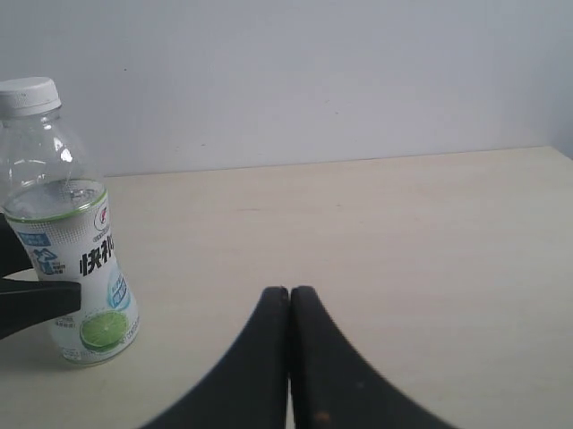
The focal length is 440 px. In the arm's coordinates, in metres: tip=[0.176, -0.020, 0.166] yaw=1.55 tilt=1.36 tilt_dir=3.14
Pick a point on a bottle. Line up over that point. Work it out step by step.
Bottle: pixel (55, 203)
Spot straight below the gripper: below the picture
Offset right in the picture: about -0.159 m
Offset up in the picture: about 0.167 m
Picture right, in the arm's axes = (cos(yaw), sin(yaw)) = (cos(1.55), sin(1.55)) = (0.021, 1.000)
Picture up, in the arm's axes = (-sin(yaw), cos(yaw)) = (-1.000, 0.021)
Move = offset right * picture right + offset up * picture up = -0.159 * (0.021, 1.000) + 0.167 * (-1.000, 0.021) = (-0.170, -0.155) m
Goal = tip + move = (0.176, -0.020) + (-0.170, -0.155) = (0.006, -0.175) m
Distance to move = sqrt((-0.170)^2 + (-0.155)^2) = 0.230 m
Lined up to begin with (within 0.02 m)? 0.230 >= 0.02, so no
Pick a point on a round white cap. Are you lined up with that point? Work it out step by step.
Round white cap: pixel (30, 96)
Spot straight below the gripper: below the picture
Offset right in the picture: about -0.154 m
Offset up in the picture: about 0.178 m
Picture right, in the arm's axes = (cos(yaw), sin(yaw)) = (cos(1.55), sin(1.55)) = (0.021, 1.000)
Picture up, in the arm's axes = (-sin(yaw), cos(yaw)) = (-1.000, 0.021)
Move = offset right * picture right + offset up * picture up = -0.154 * (0.021, 1.000) + 0.178 * (-1.000, 0.021) = (-0.181, -0.150) m
Goal = tip + move = (0.176, -0.020) + (-0.181, -0.150) = (-0.005, -0.170) m
Distance to move = sqrt((-0.181)^2 + (-0.150)^2) = 0.235 m
Lined up (within 0.02 m)? 0.235 >= 0.02, so no
